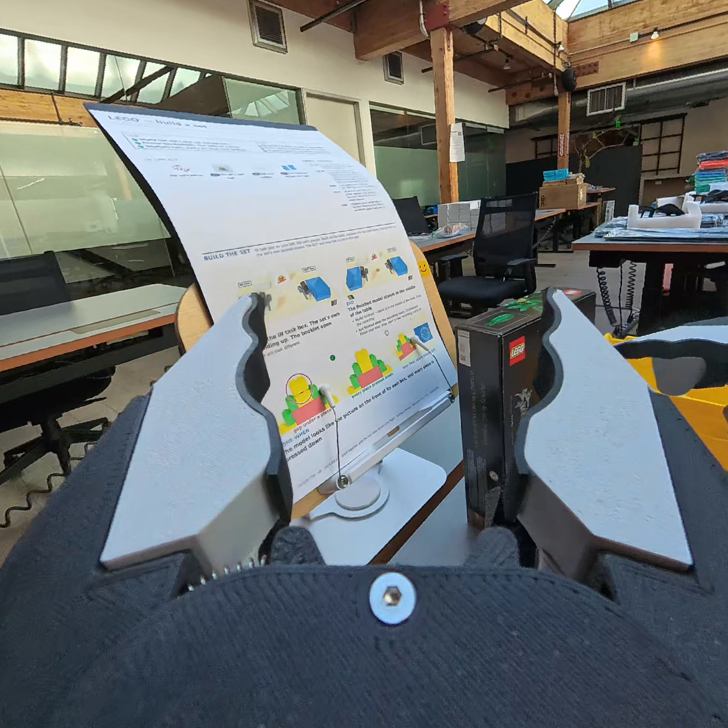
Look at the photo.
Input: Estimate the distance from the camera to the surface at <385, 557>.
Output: 0.49 m
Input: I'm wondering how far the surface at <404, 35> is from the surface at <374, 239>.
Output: 5.37 m
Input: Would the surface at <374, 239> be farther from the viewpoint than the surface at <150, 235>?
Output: nope
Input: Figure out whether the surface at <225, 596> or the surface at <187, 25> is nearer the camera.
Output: the surface at <225, 596>
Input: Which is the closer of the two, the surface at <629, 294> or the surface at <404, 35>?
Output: the surface at <629, 294>
